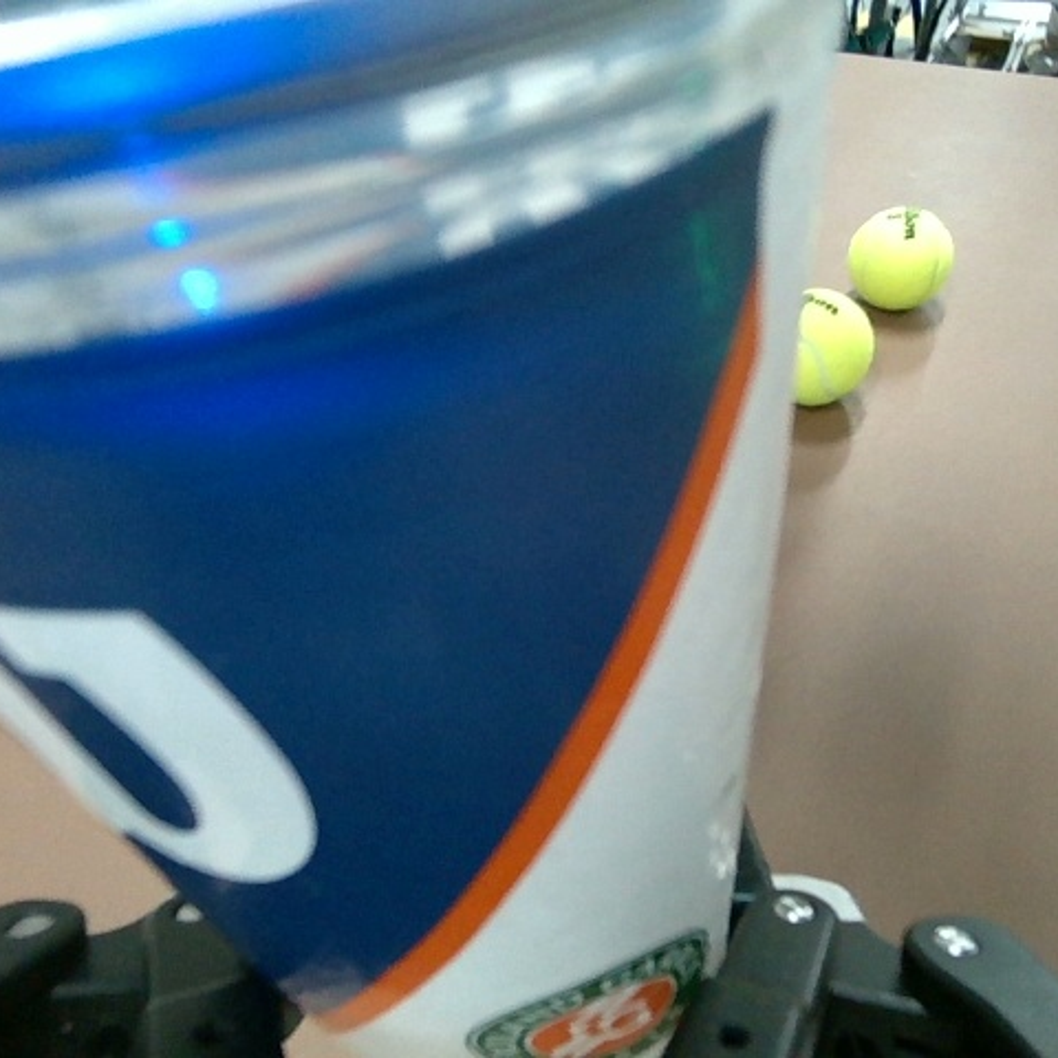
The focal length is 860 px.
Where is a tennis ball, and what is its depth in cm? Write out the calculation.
Position in the image: (902, 247)
Edges: (849, 258), (953, 258)
Apparent size = 953 - 849 = 104 px
Real size ≈ 6.5 cm
Distance from the camera = focal length × real size / apparent size = 860 × 6.5 / 104 = 53.8 cm
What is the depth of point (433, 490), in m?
0.050
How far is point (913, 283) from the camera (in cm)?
55.8
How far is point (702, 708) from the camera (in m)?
0.080
